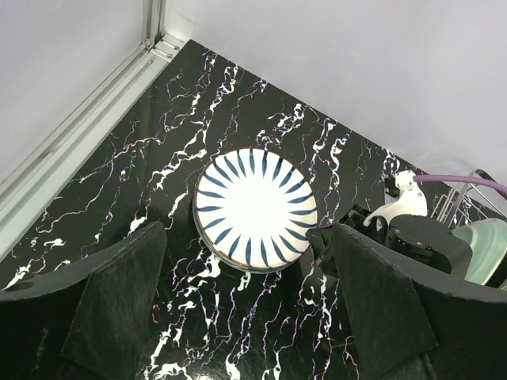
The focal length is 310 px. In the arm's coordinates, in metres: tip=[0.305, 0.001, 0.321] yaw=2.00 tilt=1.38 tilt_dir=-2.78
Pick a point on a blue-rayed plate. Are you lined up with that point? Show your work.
Blue-rayed plate: at (256, 206)
Spot straight below the gripper: (173, 313)
Offset right in the picture ≈ 0.106 m
Offset up in the picture ≈ 0.165 m
Picture right, in the arm's axes = (cos(yaw), sin(yaw)) = (cos(2.00), sin(2.00)) = (-0.416, 0.909)
Picture up, in the arm's axes = (-sin(yaw), cos(yaw)) = (-0.909, -0.416)
Move = offset right · picture right + offset up · picture up = 0.106 · (-0.416, 0.909) + 0.165 · (-0.909, -0.416) = (-0.194, 0.028) m
Target = tip + move = (0.305, 0.001) + (-0.194, 0.028) = (0.111, 0.029) m
Distance to move = √((-0.194)² + 0.028²) = 0.196 m
Lined up (within 0.02 m)? 0.196 ≥ 0.02, so no
